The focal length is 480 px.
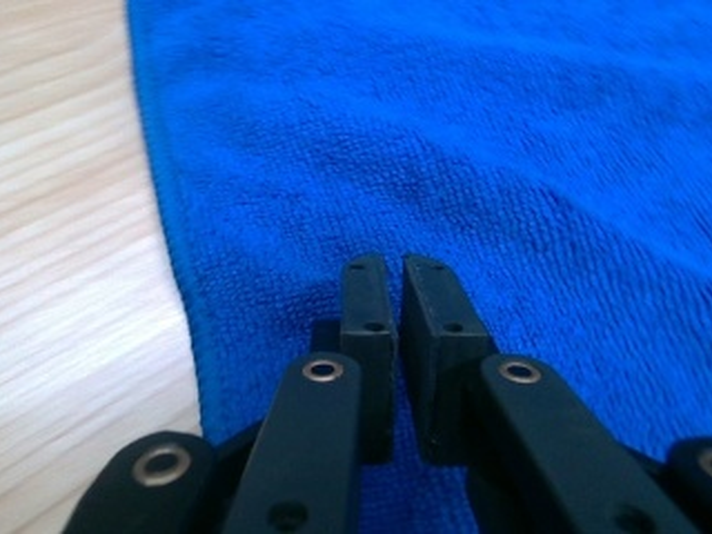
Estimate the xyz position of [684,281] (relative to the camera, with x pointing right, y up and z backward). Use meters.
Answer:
(0.105, -0.005, -0.156)

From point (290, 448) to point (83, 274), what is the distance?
0.107 meters

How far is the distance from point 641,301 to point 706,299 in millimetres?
24

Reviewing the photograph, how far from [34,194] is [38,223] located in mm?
11

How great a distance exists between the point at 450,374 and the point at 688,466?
1.30 inches

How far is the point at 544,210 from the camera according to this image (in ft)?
0.522

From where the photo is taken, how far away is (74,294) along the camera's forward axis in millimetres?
134

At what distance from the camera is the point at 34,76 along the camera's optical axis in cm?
16.6

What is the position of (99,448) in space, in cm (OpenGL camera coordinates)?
(-6.4, -4.5, -11.9)

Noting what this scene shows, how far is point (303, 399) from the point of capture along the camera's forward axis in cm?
6.6

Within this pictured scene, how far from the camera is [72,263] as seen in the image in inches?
5.42

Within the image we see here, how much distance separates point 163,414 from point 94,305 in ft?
0.153

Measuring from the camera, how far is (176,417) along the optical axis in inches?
4.12

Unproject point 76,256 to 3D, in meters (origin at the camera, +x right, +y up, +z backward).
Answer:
(-0.082, 0.003, -0.139)

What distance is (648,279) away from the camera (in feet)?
0.502

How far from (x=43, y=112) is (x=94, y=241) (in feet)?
0.183

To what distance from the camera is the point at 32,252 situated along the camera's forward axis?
138 millimetres

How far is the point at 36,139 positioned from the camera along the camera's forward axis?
0.155 metres

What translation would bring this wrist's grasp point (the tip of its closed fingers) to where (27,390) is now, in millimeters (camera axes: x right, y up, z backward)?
(-92, -24, -8)
